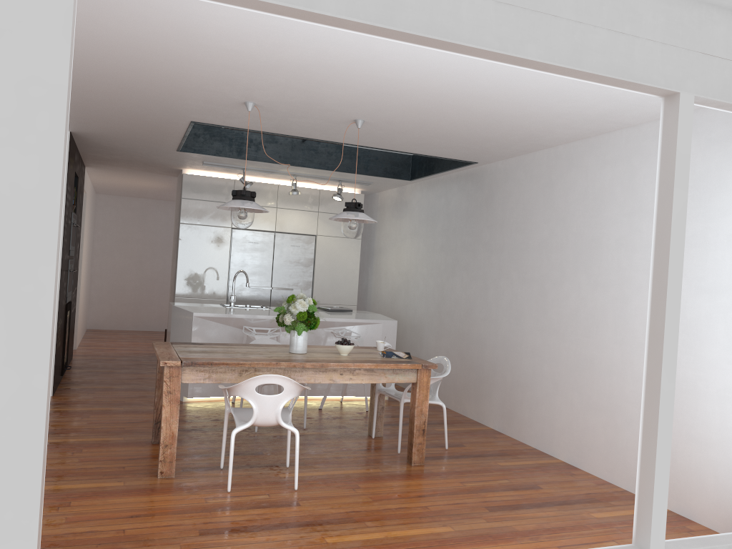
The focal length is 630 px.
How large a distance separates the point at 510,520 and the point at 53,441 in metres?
3.21

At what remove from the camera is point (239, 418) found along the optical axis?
3.97 metres

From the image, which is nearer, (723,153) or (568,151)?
(723,153)

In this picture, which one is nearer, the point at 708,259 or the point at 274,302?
the point at 708,259

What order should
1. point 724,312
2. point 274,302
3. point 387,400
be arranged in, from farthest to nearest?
point 274,302 → point 387,400 → point 724,312

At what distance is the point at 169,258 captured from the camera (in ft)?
40.0

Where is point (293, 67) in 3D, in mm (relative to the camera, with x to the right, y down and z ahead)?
(-419, -1194, 3658)

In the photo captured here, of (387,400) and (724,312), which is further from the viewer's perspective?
(387,400)

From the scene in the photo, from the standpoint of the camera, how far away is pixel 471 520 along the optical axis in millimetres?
3562

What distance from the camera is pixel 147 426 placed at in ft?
16.8

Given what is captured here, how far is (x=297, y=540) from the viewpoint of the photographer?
10.4 feet

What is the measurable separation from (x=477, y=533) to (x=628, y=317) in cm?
191

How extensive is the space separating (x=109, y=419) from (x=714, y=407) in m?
4.48

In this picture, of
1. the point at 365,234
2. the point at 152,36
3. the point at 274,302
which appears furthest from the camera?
the point at 365,234

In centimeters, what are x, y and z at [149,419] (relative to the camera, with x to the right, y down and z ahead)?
(-183, 122, 533)

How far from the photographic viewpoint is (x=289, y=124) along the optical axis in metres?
5.10

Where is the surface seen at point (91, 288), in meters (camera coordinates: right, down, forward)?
(-5.07, 0.26, 11.71)

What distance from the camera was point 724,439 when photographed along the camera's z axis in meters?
3.63

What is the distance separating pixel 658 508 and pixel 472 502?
1.23 m

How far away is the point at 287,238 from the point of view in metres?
8.32

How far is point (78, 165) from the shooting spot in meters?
7.21

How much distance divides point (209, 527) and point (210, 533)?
0.07 metres

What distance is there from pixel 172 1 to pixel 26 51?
1.08 meters
